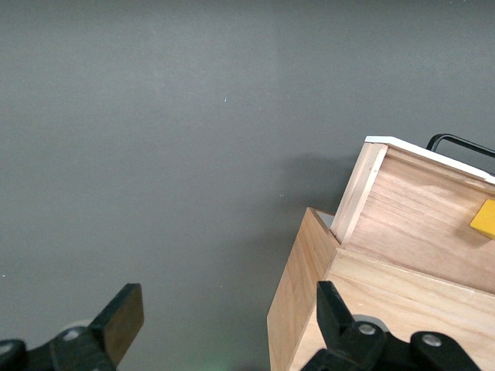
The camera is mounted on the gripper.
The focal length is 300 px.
How far forward is the yellow block, measured from the fingertips along where the gripper points, in centimeters? Answer in a sentence.

The forward distance from the fingertips along the gripper's axis to the yellow block is 26.3 cm.

Is the yellow block leftwards compared to the claw?

No

